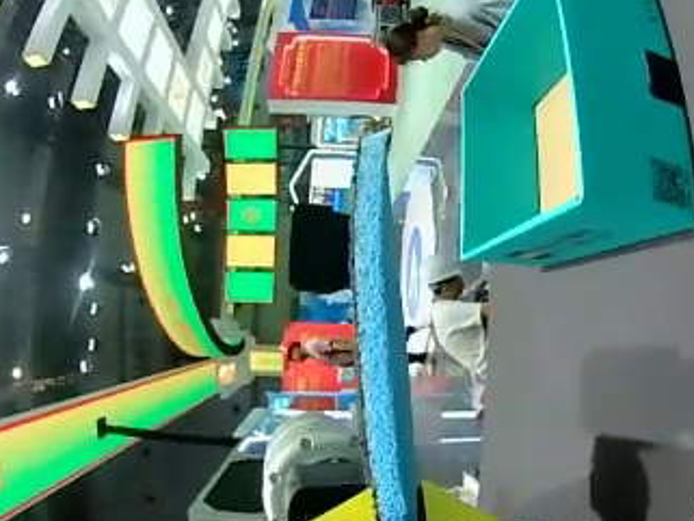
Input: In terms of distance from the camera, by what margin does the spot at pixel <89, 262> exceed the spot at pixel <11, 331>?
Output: 1.59 meters.
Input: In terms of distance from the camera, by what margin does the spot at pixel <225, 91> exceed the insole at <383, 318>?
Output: 8.15 meters.
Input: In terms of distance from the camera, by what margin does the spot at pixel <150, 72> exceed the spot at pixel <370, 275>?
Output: 7.06 meters.
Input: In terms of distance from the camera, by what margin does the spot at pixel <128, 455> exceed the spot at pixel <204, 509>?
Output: 1.84 meters.
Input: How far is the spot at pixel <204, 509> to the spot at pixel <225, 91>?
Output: 7.12 meters.
